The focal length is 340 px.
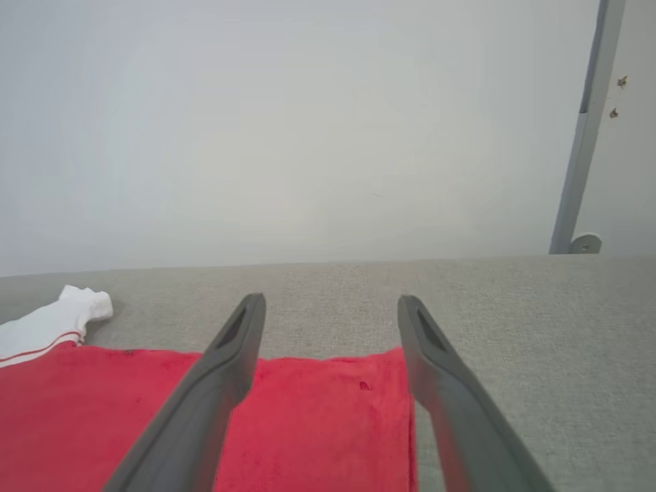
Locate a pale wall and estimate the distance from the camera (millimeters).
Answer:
(300,137), 464 millimeters

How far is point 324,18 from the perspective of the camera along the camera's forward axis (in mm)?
382

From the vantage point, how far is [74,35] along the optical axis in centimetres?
43.2

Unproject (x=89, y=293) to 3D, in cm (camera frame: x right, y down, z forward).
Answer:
(-24.3, 4.9, 33.8)

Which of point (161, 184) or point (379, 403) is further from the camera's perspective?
point (161, 184)

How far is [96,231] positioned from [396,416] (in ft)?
2.112

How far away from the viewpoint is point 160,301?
34.6cm

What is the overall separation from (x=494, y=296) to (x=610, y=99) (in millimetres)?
309

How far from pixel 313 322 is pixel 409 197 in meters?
0.275

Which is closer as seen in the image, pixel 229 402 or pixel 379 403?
pixel 229 402

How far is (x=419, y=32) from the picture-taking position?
1.232 feet

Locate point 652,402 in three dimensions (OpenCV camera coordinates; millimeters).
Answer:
(184, 89, 183)

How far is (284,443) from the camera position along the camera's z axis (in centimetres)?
19.6

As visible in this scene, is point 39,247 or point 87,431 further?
point 39,247

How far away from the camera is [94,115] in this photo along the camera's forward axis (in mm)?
492

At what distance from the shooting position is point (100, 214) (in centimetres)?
59.6

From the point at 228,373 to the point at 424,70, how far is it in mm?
419

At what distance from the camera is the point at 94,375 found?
262 mm
